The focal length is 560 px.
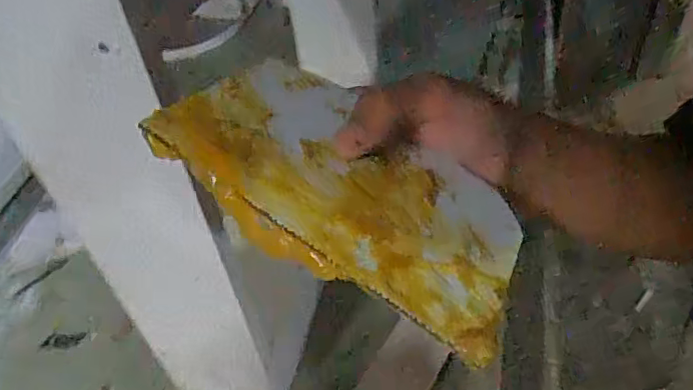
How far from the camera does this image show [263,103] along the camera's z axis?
25.3 cm

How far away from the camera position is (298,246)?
8.01 inches

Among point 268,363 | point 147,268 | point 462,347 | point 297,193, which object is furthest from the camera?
point 268,363

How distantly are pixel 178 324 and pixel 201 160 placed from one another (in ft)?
1.157

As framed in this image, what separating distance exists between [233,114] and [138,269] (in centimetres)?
28.3

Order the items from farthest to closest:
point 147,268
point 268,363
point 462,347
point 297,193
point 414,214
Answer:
point 268,363 > point 147,268 > point 414,214 > point 297,193 > point 462,347

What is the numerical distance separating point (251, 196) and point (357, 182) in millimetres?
51

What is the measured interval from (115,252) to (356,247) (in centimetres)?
31.6

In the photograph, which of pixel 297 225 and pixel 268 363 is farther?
pixel 268 363

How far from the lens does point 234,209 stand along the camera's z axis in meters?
0.208

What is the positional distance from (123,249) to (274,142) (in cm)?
27.3

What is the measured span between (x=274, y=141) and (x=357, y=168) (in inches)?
1.49

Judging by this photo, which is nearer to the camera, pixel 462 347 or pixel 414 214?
pixel 462 347

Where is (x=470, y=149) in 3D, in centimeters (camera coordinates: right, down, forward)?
(6.4, -2.4, 29.0)

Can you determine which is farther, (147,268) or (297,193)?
(147,268)

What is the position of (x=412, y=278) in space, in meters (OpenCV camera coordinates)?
(0.025, 0.032, 0.212)

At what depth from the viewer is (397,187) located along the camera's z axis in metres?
0.248

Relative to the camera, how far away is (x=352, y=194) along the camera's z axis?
23.2 centimetres

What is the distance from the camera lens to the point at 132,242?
0.452 meters

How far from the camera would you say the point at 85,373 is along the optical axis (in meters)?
0.648

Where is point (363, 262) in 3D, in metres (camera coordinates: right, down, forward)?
(0.006, 0.025, 0.207)

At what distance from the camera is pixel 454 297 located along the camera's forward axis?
0.215 metres

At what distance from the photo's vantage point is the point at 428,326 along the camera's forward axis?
198mm
